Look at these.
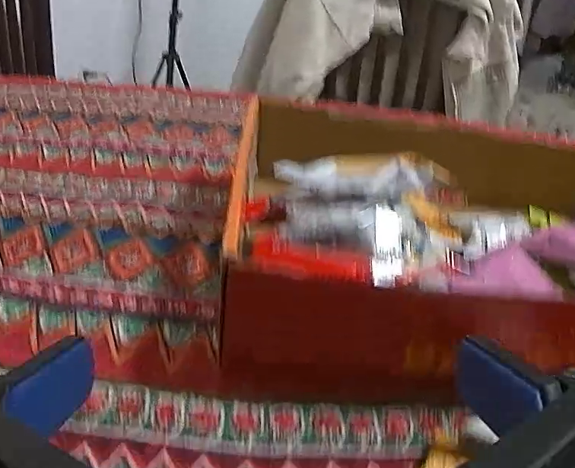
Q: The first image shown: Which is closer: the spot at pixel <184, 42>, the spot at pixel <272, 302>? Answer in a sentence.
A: When the spot at pixel <184, 42> and the spot at pixel <272, 302> are compared by distance to the camera, the closer is the spot at pixel <272, 302>.
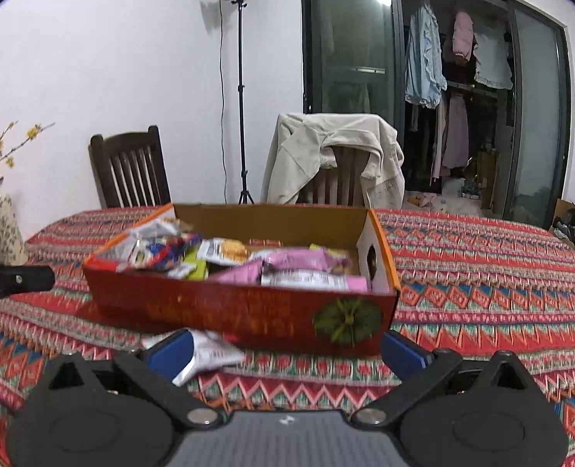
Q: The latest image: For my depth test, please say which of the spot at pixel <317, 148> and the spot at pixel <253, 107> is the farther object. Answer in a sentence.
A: Measured from the camera, the farther of the spot at pixel <317, 148> and the spot at pixel <253, 107> is the spot at pixel <253, 107>.
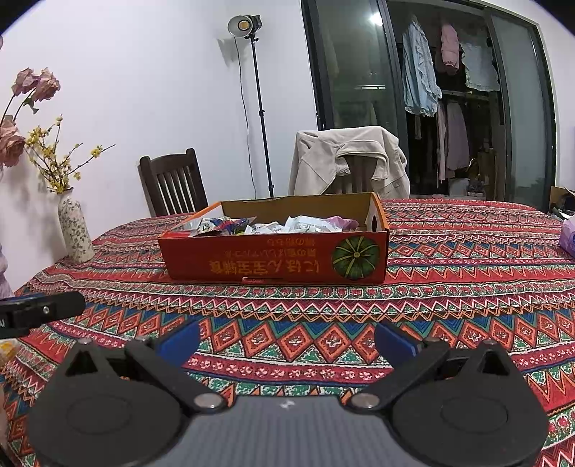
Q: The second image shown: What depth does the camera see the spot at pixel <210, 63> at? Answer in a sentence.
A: The camera sees the spot at pixel <210, 63> at a depth of 147.3 centimetres.
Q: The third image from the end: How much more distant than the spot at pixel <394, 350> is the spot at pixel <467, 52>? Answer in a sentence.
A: Compared with the spot at pixel <394, 350>, the spot at pixel <467, 52> is farther from the lens by 85.2 centimetres.
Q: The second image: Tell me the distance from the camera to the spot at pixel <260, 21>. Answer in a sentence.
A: The distance between the camera and the spot at pixel <260, 21> comes out to 148.7 centimetres.
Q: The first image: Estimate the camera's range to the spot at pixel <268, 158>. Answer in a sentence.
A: Seen from the camera, the spot at pixel <268, 158> lies at a depth of 45.2 centimetres.
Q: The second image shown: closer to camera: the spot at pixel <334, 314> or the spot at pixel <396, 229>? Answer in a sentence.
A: Of the spot at pixel <334, 314> and the spot at pixel <396, 229>, the lower depth value goes to the spot at pixel <334, 314>.
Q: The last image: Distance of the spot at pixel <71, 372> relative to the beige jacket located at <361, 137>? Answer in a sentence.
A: The distance separating the beige jacket located at <361, 137> and the spot at pixel <71, 372> is roughly 127.7 centimetres.
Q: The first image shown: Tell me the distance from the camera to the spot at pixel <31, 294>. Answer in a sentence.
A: Seen from the camera, the spot at pixel <31, 294> lies at a depth of 30.2 centimetres.
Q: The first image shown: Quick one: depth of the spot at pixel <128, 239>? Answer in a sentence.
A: The z-distance from the camera to the spot at pixel <128, 239> is 36.6 centimetres.
